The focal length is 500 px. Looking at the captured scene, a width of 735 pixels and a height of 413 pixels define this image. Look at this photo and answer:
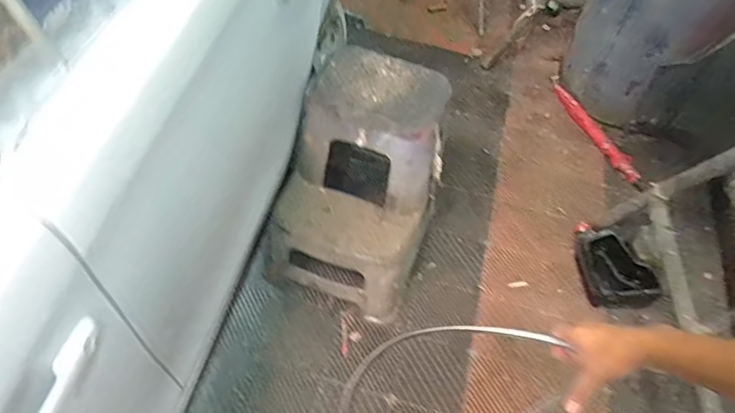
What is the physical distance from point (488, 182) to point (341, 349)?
79.0 centimetres

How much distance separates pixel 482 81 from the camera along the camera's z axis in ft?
6.756

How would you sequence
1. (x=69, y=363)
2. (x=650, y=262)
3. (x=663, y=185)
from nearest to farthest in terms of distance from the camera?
(x=69, y=363) < (x=663, y=185) < (x=650, y=262)

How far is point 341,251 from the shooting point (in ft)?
4.203

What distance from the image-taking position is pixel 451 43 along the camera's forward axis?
2.310m

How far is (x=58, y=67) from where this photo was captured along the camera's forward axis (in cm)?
59.0

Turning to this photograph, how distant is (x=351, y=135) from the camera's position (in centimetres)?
121.1

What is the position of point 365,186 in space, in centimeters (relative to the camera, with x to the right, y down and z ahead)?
(-0.7, -7.0, 177.2)

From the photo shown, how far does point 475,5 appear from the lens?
2231 mm

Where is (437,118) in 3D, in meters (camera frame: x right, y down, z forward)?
(0.164, -0.208, 1.183)

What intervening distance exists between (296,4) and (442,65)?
1.128 m

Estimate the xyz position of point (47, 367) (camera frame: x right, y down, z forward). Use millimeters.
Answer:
(-373, 188, 584)

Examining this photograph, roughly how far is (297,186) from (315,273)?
0.250 metres

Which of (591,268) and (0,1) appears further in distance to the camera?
(591,268)

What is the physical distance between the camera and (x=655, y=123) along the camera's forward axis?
130.9cm

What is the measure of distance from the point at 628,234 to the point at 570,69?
2.217 ft

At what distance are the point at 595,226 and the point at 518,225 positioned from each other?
9.63 inches

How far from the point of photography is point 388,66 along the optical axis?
1.240 m

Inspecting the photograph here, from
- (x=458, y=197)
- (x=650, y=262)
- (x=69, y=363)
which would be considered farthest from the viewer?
(x=458, y=197)

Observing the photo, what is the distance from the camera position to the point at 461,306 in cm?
156.1

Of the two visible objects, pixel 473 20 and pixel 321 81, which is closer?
pixel 321 81

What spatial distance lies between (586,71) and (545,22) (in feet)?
1.412

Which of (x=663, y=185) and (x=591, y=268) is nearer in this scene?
(x=663, y=185)
